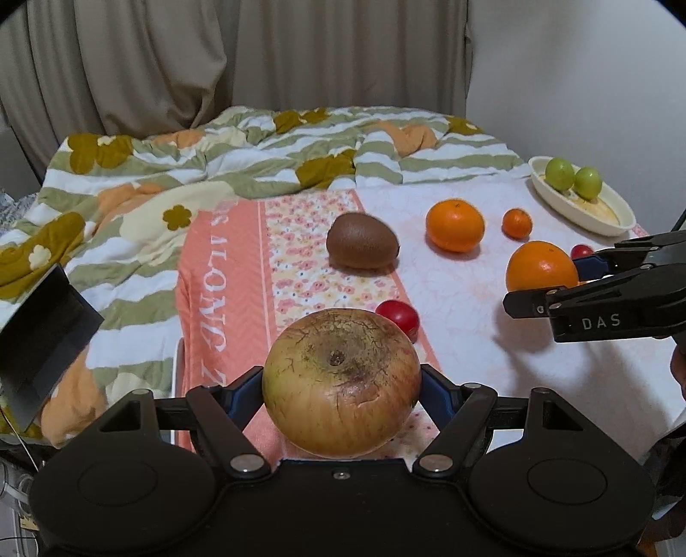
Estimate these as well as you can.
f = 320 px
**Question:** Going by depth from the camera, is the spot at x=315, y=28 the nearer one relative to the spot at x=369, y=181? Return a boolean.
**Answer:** false

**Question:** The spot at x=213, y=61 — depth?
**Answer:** 875 mm

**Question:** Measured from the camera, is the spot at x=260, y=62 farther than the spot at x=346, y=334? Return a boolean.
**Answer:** true

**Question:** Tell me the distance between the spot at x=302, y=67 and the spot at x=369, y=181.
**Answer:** 905 mm

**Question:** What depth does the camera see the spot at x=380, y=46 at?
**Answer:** 1088 mm

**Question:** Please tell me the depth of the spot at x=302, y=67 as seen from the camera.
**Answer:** 1112 mm

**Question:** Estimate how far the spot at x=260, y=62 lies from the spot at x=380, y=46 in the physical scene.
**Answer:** 532 mm

